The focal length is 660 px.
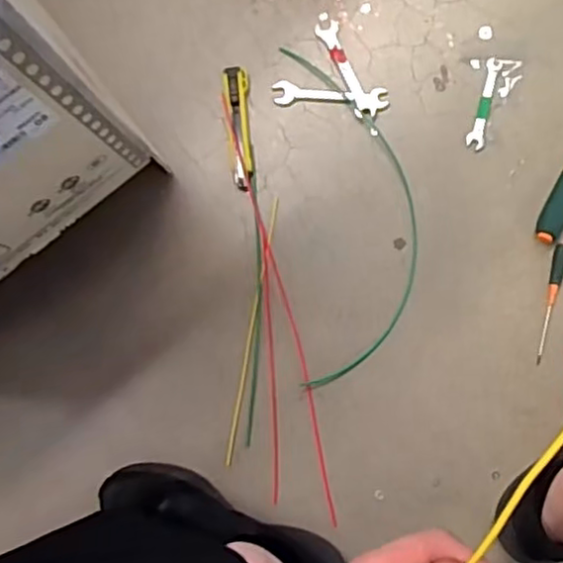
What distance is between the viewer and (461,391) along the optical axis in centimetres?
79.4

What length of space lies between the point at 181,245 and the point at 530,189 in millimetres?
444

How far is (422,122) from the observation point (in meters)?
0.839

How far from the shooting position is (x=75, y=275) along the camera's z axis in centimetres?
85.9

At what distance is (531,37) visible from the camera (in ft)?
2.758

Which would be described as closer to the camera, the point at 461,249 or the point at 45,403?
the point at 461,249

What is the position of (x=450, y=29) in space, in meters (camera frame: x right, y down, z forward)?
(0.219, -0.326, 0.853)

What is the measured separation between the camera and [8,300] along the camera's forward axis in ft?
2.805

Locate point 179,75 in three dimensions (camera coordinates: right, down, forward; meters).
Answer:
(-0.130, -0.265, 0.880)

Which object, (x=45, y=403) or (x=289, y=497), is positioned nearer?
(x=289, y=497)

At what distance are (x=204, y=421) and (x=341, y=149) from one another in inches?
15.14

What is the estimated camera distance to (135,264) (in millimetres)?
863

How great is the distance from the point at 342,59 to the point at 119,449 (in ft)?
1.881

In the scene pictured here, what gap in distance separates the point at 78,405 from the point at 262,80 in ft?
1.570

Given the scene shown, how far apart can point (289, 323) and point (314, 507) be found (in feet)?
0.745

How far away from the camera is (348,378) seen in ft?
2.673

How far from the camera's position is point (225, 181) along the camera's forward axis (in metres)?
0.859

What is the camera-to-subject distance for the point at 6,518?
812mm

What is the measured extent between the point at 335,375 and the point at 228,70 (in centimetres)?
41.1

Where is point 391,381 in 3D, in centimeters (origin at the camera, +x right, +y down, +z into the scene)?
(13.6, 12.4, 80.9)
